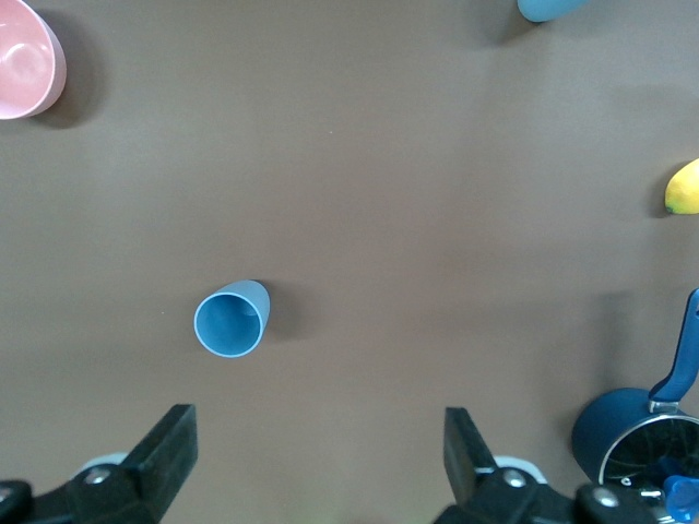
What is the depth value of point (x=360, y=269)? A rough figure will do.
57 centimeters from the camera.
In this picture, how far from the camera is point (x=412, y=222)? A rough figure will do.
It's roughly 56 centimeters from the lens.
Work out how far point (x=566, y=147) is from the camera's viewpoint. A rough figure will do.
Its depth is about 54 centimeters.
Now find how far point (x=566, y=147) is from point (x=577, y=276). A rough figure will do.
17 centimeters or so.
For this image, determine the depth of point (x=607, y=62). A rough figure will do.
Roughly 52 centimeters from the viewpoint.
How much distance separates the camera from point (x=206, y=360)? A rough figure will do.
I'd estimate 59 centimeters.
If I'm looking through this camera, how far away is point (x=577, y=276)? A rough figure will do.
57 centimeters.
